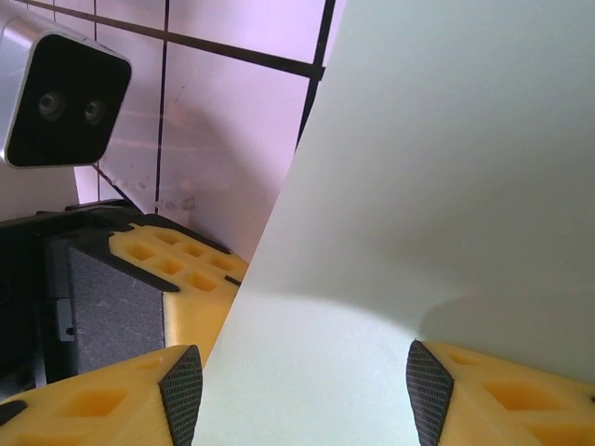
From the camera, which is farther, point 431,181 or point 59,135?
point 59,135

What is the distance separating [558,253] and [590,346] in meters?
0.018

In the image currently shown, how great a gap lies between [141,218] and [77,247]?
3.9 cm

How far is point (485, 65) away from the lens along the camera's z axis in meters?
0.075

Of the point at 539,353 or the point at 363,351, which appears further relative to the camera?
the point at 363,351

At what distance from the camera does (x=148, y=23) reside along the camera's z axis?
180 mm

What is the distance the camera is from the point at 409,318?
98mm

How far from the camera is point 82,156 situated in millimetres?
135

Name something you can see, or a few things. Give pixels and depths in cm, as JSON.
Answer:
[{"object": "paper", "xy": [446, 186], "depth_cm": 8.5}]

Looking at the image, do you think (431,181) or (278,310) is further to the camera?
(278,310)

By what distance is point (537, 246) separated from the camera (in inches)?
2.90

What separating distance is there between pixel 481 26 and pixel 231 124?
0.093 metres

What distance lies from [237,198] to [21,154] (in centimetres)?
7.1

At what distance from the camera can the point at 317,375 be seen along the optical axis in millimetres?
128

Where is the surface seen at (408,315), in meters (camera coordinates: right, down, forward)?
(0.030, 0.024, 0.098)

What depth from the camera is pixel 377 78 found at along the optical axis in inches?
3.69

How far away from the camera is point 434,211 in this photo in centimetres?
8.8

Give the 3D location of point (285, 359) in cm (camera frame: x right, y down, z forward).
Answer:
(-0.4, 5.0, 14.0)
